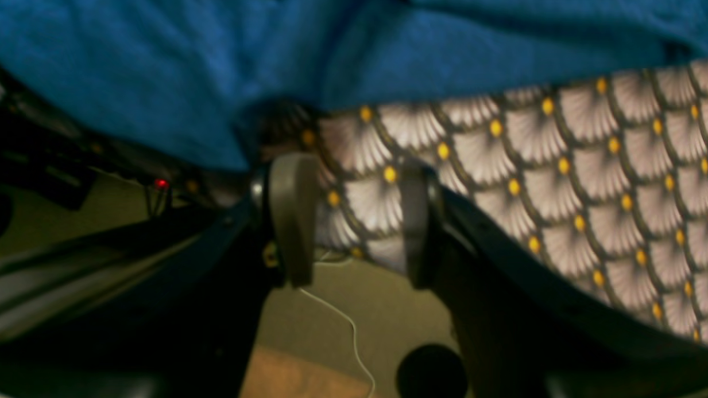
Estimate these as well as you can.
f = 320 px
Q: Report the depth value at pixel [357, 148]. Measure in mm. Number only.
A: 140
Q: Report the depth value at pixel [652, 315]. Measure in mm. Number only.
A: 159
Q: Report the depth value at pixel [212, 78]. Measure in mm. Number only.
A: 110
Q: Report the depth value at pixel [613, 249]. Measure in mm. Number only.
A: 155
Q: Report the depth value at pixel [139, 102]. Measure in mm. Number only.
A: 118
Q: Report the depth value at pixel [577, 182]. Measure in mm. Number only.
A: 150
